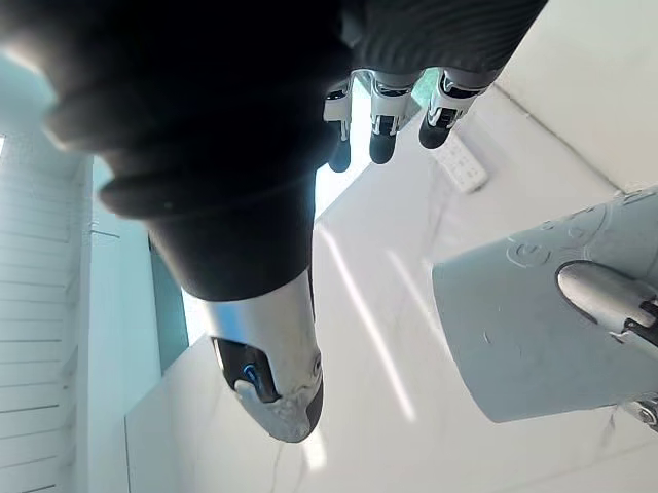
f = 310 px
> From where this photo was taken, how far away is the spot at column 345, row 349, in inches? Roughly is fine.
That's 31 in.
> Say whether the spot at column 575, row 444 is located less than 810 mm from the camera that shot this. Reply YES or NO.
YES
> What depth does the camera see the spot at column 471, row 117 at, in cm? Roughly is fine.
That's 76 cm.
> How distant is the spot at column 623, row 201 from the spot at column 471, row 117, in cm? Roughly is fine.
I get 78 cm.
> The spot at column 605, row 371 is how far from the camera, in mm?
Roughly 100 mm from the viewpoint.
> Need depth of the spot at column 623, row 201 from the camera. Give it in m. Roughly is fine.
Looks like 0.10 m.
